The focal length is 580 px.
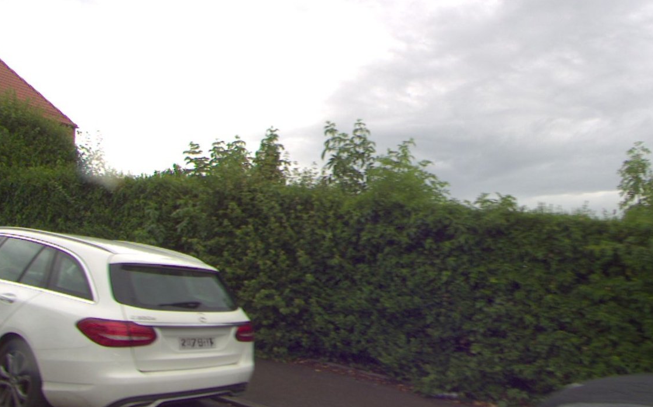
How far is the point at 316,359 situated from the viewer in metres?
7.90

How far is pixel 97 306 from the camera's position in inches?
170

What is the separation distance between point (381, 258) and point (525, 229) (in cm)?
188

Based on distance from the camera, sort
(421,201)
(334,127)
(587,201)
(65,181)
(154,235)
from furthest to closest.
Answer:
(65,181)
(154,235)
(334,127)
(421,201)
(587,201)

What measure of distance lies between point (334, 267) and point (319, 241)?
0.39 m

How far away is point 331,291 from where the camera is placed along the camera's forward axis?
7.77m

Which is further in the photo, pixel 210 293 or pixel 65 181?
pixel 65 181

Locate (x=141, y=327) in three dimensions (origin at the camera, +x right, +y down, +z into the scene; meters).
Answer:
(-1.30, 0.86, 4.18)

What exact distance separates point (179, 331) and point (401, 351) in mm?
3257

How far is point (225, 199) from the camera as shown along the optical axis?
28.7 ft

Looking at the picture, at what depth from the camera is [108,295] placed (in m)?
4.37

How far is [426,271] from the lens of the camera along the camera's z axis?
7.04 meters

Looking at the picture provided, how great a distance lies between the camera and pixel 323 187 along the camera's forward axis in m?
8.34

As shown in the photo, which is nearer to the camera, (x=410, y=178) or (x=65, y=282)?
(x=65, y=282)

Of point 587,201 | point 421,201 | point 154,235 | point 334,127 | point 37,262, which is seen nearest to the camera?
point 37,262

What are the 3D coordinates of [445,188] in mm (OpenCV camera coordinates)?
(1708, -206, 8199)

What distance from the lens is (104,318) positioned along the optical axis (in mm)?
4225

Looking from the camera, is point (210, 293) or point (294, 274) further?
point (294, 274)

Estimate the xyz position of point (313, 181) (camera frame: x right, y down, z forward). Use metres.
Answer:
(-0.17, -0.28, 8.28)

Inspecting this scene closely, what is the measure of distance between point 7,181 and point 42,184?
1.07 metres

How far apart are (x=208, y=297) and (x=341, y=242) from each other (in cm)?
315

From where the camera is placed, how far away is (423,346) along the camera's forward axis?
23.0ft

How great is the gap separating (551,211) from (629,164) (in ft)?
13.7
